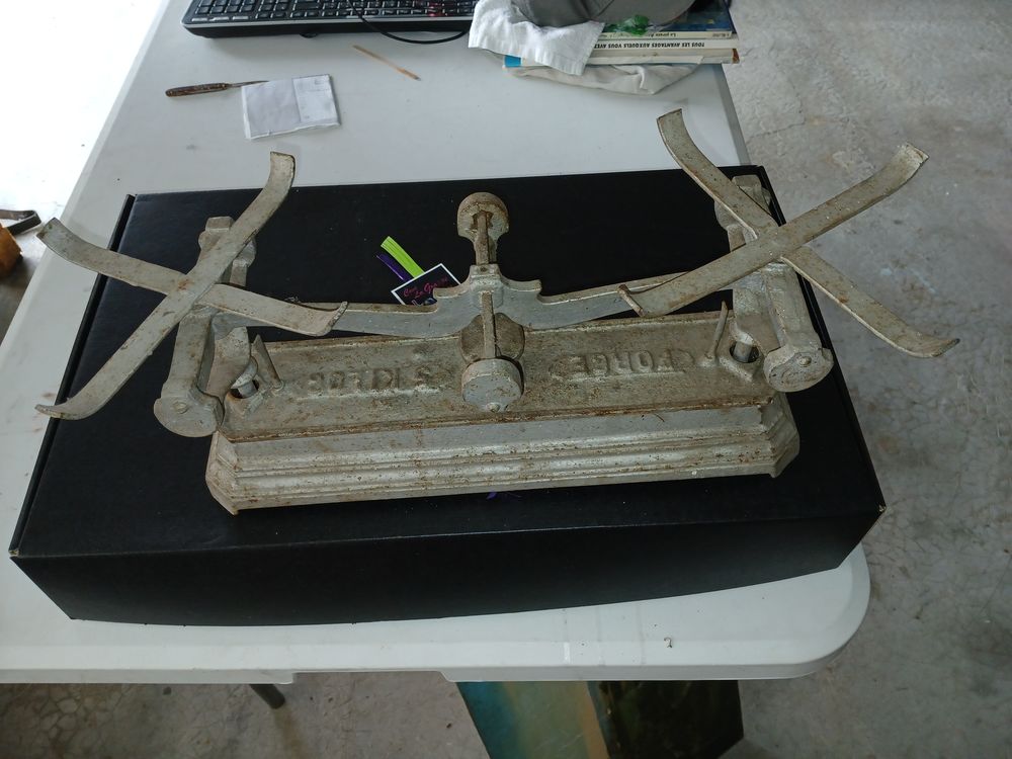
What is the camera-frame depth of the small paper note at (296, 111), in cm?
92.1
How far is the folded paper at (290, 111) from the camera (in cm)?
92.1
